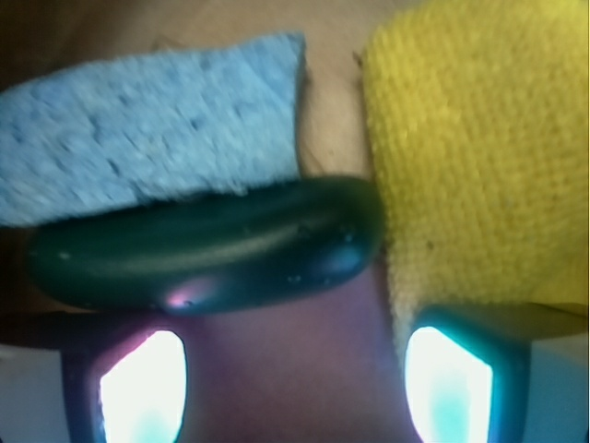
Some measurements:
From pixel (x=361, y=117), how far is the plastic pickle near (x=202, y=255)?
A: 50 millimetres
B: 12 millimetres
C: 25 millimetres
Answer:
A
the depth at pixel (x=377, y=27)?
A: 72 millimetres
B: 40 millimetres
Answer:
A
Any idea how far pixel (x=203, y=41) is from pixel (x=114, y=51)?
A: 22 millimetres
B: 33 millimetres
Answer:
A
